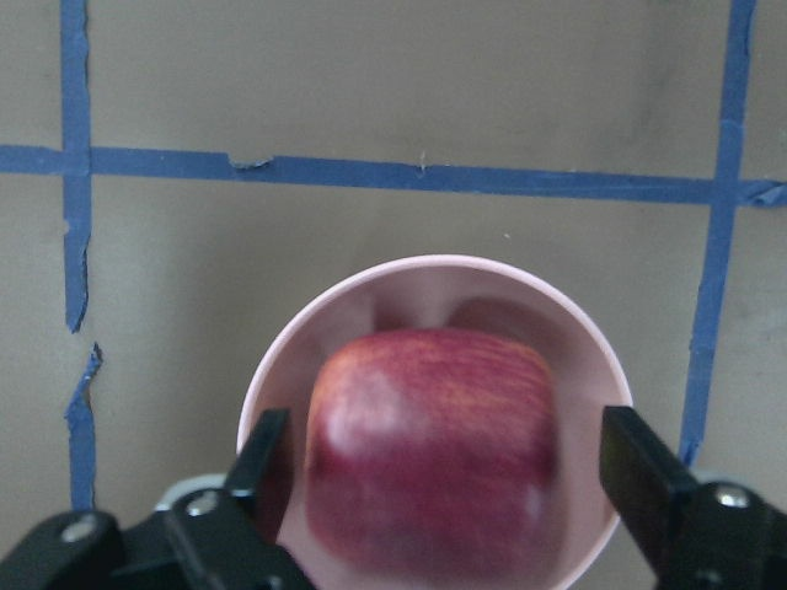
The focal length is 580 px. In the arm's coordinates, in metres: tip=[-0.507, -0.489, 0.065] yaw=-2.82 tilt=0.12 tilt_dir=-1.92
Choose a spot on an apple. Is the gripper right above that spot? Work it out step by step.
Apple: at (431, 429)
Where the gripper would land: (440, 419)
Gap right in the picture ≈ -0.002 m
Gap up in the picture ≈ -0.003 m
Picture right, in the arm's axes = (cos(yaw), sin(yaw)) = (cos(-2.82), sin(-2.82)) = (-0.949, -0.316)
Picture up, in the arm's axes = (-sin(yaw), cos(yaw)) = (0.316, -0.949)
Move = gap right × picture right + gap up × picture up = -0.002 × (-0.949, -0.316) + (-0.003) × (0.316, -0.949) = (0.001, 0.003) m
Goal = tip + move = (-0.507, -0.489) + (0.001, 0.003) = (-0.506, -0.486) m
Length of the move = √(0.001² + 0.003²) = 0.003 m
Lined up (within 0.02 m)? 0.003 < 0.02, so yes
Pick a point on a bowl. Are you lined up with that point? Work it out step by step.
Bowl: at (435, 289)
Where the gripper would land: (440, 419)
Gap right in the picture ≈ 0.005 m
Gap up in the picture ≈ 0.033 m
Picture right, in the arm's axes = (cos(yaw), sin(yaw)) = (cos(-2.82), sin(-2.82)) = (-0.949, -0.316)
Picture up, in the arm's axes = (-sin(yaw), cos(yaw)) = (0.316, -0.949)
Move = gap right × picture right + gap up × picture up = 0.005 × (-0.949, -0.316) + 0.033 × (0.316, -0.949) = (0.006, -0.033) m
Goal = tip + move = (-0.507, -0.489) + (0.006, -0.033) = (-0.501, -0.522) m
Length of the move = √(0.006² + (-0.033)²) = 0.034 m
Lined up (within 0.02 m)? 0.034 ≥ 0.02, so no
